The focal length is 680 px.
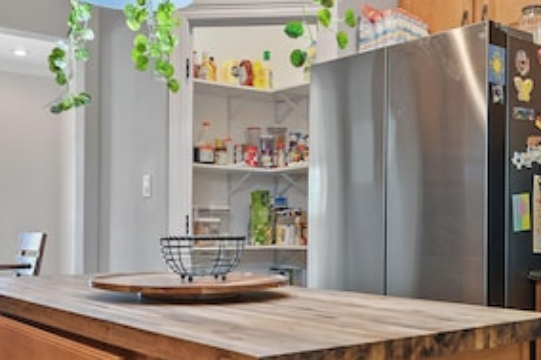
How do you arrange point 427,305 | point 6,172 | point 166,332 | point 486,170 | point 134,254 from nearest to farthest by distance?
1. point 166,332
2. point 427,305
3. point 486,170
4. point 134,254
5. point 6,172

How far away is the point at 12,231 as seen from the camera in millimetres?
6634

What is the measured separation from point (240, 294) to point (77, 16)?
102 cm

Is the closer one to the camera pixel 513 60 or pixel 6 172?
pixel 513 60

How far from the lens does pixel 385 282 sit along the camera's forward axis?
2.75 metres

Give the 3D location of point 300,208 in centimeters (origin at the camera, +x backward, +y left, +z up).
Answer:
(-424, -18, -18)

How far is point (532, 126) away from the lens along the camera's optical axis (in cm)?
259

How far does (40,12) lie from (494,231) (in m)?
2.92

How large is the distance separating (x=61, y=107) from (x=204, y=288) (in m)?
0.90

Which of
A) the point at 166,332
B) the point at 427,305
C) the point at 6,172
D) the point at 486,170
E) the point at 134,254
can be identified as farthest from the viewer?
the point at 6,172

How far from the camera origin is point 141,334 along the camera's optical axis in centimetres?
101

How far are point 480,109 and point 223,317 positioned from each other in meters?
1.63

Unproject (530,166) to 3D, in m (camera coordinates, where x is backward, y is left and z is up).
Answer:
(-2.57, -0.98, 0.05)

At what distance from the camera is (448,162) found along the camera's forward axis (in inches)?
101

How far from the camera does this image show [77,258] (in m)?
4.10

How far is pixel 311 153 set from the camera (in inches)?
125

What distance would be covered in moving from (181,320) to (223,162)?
3027 millimetres

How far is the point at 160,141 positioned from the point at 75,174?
2.29ft

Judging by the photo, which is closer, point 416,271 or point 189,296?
point 189,296

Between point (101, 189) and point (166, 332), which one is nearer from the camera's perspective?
point (166, 332)

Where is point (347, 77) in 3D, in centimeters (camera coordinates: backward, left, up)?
(-300, -33, 44)

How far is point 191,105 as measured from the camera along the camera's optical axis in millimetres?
3869

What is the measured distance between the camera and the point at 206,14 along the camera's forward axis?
12.4 ft
